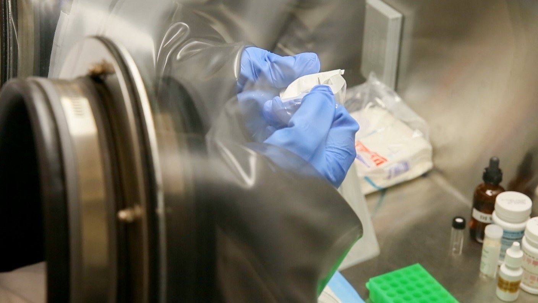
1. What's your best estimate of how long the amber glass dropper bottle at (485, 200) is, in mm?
Approx. 103 mm.
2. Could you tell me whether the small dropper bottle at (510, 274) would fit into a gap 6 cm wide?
Yes.
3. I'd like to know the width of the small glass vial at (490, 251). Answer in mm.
Approx. 21 mm.
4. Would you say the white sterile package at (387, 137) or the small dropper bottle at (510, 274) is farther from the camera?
The white sterile package.
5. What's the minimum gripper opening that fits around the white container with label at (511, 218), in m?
Approx. 0.043 m.
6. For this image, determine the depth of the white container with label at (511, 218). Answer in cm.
Approx. 96.6 cm.
